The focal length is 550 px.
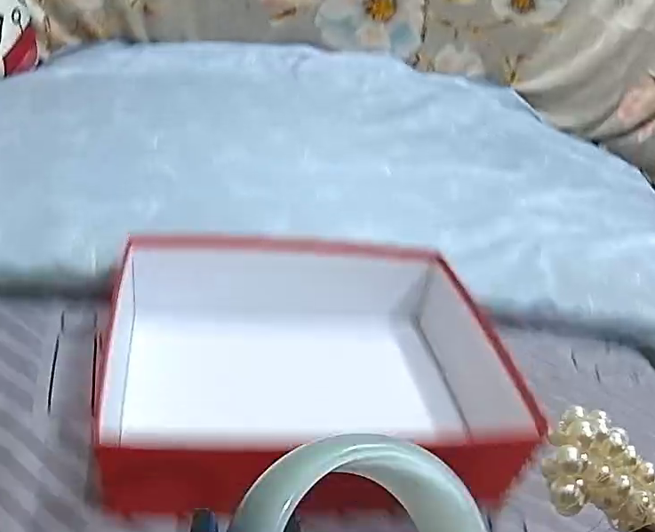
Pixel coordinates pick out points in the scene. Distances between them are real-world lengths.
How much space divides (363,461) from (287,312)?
289 millimetres

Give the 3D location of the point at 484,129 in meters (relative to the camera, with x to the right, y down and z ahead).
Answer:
(0.287, -0.255, 0.950)

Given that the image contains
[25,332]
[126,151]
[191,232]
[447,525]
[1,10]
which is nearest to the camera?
[447,525]

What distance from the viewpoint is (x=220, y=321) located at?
39.1cm

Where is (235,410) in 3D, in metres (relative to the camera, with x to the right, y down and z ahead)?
(-0.055, 0.087, 0.319)

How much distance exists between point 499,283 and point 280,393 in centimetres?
22.8

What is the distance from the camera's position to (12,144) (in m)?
0.54

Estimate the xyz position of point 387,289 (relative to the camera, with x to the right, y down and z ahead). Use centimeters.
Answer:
(4.6, 1.7, 41.9)

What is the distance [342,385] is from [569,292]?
261 millimetres

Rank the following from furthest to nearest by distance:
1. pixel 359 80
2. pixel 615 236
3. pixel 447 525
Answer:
pixel 359 80
pixel 615 236
pixel 447 525

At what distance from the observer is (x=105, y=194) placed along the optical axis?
459 millimetres

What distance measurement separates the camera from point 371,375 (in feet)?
1.22

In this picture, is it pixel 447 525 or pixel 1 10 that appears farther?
pixel 1 10

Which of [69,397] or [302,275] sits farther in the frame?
[302,275]

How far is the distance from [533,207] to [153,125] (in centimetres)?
47.6

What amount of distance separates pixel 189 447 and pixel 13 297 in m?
0.24

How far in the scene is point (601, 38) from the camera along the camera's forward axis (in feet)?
3.39

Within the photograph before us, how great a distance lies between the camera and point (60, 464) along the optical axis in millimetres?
256

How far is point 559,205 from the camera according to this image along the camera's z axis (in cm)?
69.4

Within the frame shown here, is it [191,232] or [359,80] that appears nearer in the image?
[191,232]

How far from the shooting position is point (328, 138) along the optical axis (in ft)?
2.31

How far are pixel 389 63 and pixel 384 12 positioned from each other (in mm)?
111

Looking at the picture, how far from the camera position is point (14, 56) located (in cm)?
82.2
